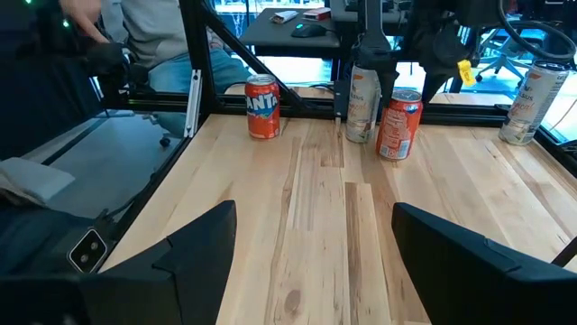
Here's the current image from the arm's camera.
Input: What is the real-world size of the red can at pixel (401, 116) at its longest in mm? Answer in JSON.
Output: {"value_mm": 123}
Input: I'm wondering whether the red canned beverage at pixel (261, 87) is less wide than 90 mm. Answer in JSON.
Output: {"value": true}
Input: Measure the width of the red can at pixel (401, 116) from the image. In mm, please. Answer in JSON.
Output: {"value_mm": 60}
